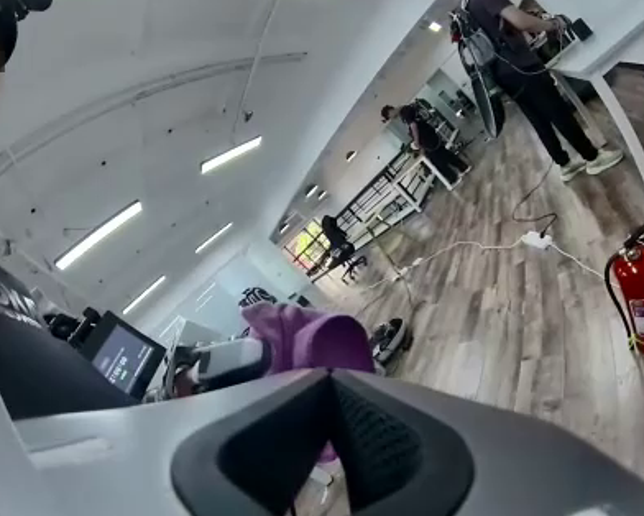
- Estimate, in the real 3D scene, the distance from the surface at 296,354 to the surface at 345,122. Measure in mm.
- approx. 4978 mm
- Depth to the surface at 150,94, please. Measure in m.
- approx. 2.105 m
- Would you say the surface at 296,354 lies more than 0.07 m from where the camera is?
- yes
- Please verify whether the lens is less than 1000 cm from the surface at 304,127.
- yes
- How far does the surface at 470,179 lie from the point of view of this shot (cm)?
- approx. 318.0 cm
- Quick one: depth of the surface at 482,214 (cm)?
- approx. 218.1 cm
